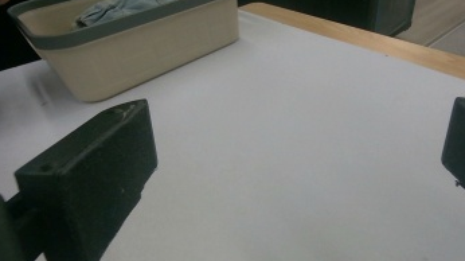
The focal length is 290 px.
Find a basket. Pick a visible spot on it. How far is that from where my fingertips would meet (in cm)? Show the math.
Where the fingertips would meet: pixel (300, 127), depth ≈ 11.2 cm
Basket: pixel (127, 50), depth ≈ 34.2 cm
Ahead = object depth - fingertip depth = 34.2 - 11.2 = 23.0 cm
Right of the fingertips ≈ -18.6 cm
Down from the fingertips ≈ -7.7 cm
Straight-line distance = √(ahead² + right² + down²) = √(23.0² + (-18.6)² + (-7.7)²) = 30.6 cm
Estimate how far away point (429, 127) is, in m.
0.281
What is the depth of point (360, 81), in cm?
35.5
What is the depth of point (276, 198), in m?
0.228
